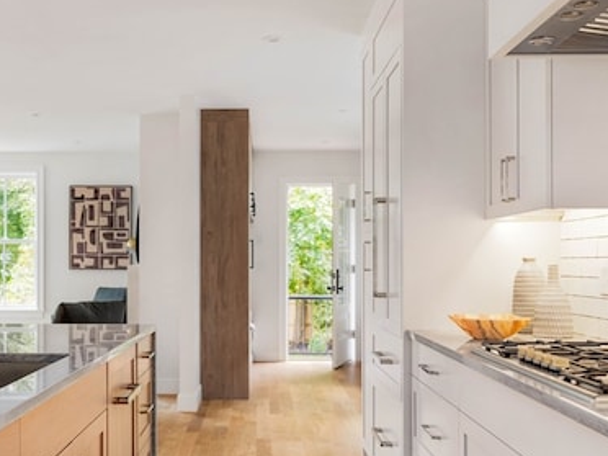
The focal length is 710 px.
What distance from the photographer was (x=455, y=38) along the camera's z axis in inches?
114

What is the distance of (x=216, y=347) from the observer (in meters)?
5.78

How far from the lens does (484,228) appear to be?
2.88 m

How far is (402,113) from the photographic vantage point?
290 centimetres

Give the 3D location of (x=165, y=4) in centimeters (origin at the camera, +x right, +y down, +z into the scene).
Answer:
(-70, -113, 365)

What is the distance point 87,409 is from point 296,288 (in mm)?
6462

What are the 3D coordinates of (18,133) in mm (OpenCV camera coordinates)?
(-2979, -988, 7362)

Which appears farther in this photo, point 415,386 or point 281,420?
point 281,420

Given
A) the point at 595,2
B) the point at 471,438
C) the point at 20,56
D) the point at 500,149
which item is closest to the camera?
the point at 595,2

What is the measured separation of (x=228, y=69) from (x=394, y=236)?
2334mm

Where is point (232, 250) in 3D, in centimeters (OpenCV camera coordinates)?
(-58, 19, 575)

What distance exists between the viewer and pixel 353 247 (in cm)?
762

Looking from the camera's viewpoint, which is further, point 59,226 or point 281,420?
point 59,226

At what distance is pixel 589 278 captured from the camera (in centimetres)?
265

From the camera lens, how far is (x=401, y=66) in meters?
2.93

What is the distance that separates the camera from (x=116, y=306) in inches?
280

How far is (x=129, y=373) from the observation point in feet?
8.11

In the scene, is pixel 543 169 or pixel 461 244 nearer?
pixel 543 169

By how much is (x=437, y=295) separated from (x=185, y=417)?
2.87m

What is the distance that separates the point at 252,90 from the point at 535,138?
334cm

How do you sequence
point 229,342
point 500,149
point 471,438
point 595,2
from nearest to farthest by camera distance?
point 595,2 < point 471,438 < point 500,149 < point 229,342

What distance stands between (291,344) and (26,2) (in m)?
5.47

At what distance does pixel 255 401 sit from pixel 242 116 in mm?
2334
